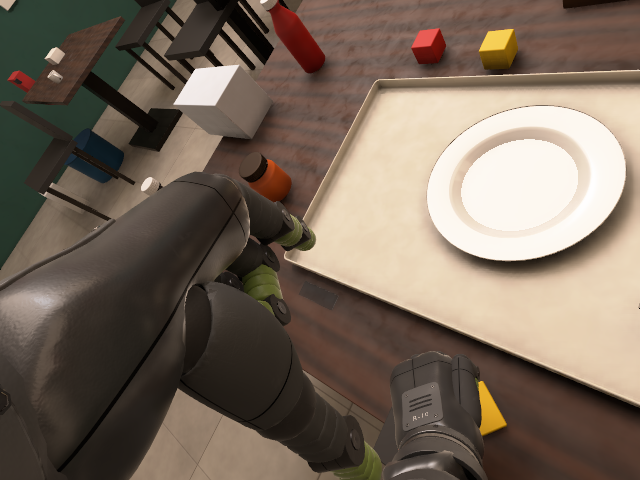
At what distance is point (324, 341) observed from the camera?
58.6cm

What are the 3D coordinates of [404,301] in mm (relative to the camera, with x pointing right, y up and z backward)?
(116, -84, -540)

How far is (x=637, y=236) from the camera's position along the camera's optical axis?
424 mm

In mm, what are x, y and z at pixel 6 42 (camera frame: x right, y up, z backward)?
(-2727, 1718, -3424)

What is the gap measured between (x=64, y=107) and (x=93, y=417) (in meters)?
4.688

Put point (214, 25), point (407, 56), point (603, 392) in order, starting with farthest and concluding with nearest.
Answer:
point (214, 25) > point (407, 56) > point (603, 392)

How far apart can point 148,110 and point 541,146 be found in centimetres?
355.1

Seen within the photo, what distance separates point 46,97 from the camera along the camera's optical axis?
8.175 feet

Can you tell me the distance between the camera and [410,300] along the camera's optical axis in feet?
1.758

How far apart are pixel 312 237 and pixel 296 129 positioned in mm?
673

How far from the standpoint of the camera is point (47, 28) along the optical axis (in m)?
3.601

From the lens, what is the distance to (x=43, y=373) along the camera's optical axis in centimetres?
6.3

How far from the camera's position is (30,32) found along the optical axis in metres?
3.522

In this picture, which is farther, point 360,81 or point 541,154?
point 360,81

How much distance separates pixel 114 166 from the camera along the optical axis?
10.503ft

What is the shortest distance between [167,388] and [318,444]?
66 mm

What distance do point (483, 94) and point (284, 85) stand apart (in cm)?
49.9

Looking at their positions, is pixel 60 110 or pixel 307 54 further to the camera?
pixel 60 110

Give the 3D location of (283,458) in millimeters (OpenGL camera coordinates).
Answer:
(-126, -756, -1363)

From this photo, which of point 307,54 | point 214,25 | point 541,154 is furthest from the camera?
point 214,25

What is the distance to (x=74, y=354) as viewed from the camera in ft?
0.221

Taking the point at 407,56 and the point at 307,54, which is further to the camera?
the point at 307,54

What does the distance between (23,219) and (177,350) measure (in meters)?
4.696
